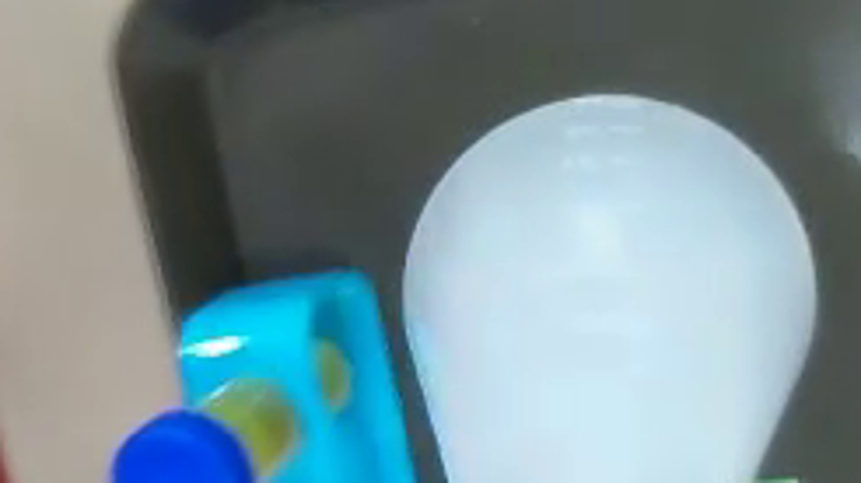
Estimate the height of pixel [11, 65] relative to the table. 0.0 centimeters.
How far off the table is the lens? 36.6 centimeters.
